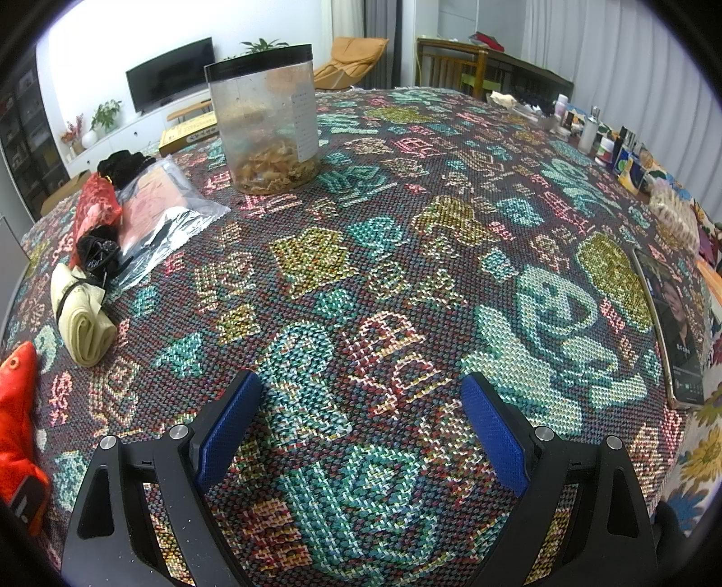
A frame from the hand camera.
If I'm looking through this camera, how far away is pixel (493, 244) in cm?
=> The camera is separated from pixel (493, 244) by 16.6 cm.
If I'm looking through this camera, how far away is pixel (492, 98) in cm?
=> The camera is separated from pixel (492, 98) by 63.5 cm.
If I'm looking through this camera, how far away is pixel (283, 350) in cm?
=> The camera is separated from pixel (283, 350) by 12.5 cm.
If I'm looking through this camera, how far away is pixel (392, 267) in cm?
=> The camera is separated from pixel (392, 267) by 15.6 cm.
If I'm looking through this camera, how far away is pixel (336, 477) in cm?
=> The camera is separated from pixel (336, 477) by 9.1 cm.
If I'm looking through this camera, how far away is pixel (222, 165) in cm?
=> The camera is separated from pixel (222, 165) by 25.3 cm.
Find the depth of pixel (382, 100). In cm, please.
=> The estimated depth of pixel (382, 100) from the camera is 41.3 cm.
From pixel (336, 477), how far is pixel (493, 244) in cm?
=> The vector from pixel (336, 477) to pixel (493, 244) has a length of 16.1 cm.
